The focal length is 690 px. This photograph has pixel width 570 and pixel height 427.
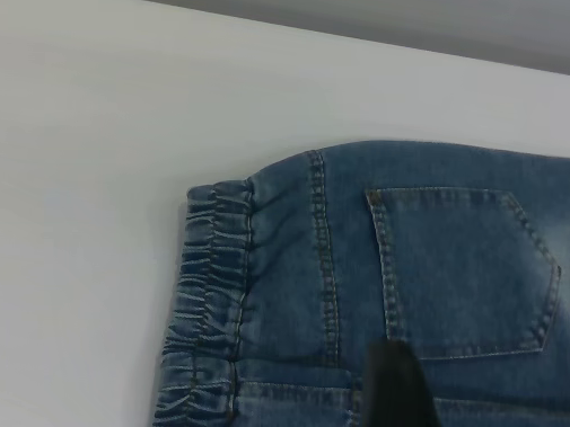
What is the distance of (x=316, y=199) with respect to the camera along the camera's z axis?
1.541 ft

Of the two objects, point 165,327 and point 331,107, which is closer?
point 165,327

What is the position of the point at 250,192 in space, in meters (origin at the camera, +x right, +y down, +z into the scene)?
(-0.023, -0.014, 0.448)

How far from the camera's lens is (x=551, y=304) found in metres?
0.482

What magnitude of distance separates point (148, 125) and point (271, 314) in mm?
167

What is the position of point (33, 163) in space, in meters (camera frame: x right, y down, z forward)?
(-0.165, -0.032, 0.453)

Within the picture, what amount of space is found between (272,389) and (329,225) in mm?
123

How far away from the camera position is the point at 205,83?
51.6cm

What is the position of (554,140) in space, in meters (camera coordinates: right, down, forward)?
(0.215, -0.058, 0.565)

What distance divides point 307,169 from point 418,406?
0.379 meters

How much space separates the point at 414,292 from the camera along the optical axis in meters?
0.461

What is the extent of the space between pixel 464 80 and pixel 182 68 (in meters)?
0.230

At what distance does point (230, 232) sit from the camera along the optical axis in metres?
0.435

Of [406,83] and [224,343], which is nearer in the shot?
[224,343]

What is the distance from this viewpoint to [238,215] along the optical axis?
1.443 ft

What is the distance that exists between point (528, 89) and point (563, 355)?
23.3cm

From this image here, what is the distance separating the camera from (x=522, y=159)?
1.757 ft

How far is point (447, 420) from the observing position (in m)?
0.409

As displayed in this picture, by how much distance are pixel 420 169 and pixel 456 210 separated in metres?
0.039

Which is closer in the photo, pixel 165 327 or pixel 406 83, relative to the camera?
pixel 165 327

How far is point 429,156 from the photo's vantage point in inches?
20.18
